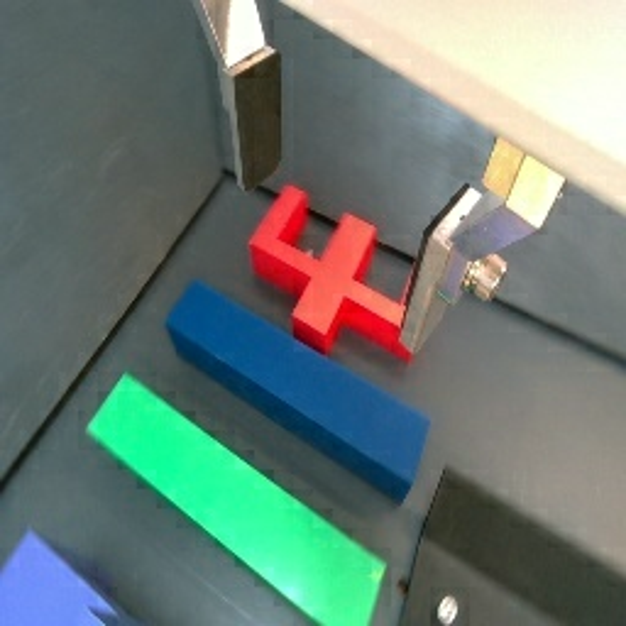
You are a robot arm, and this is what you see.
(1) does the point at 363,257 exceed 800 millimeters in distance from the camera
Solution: Nope.
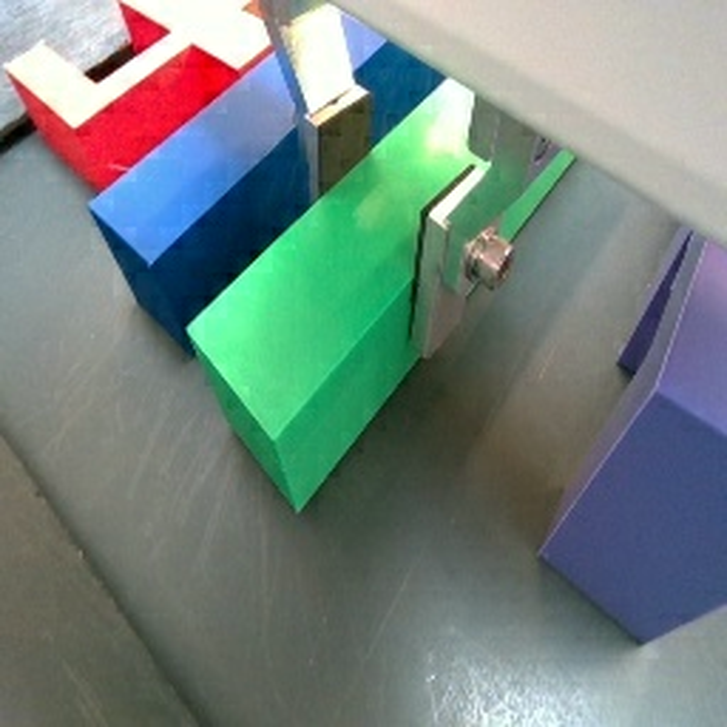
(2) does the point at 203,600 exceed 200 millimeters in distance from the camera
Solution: Nope.
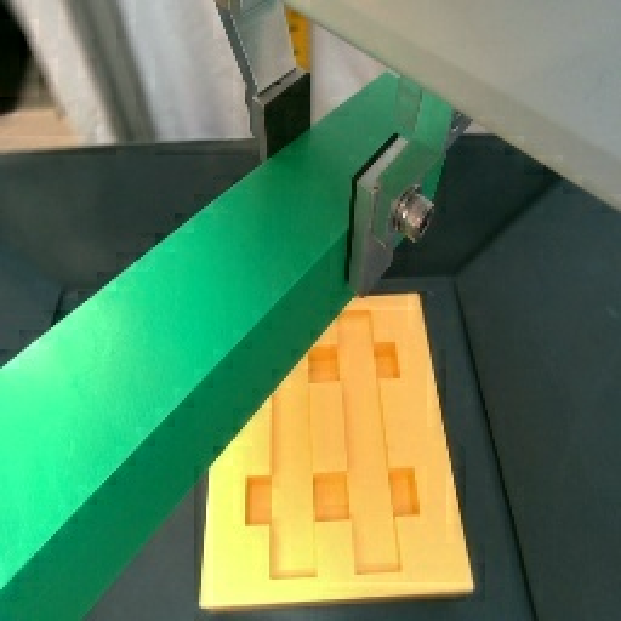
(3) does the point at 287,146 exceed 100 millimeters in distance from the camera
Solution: Yep.
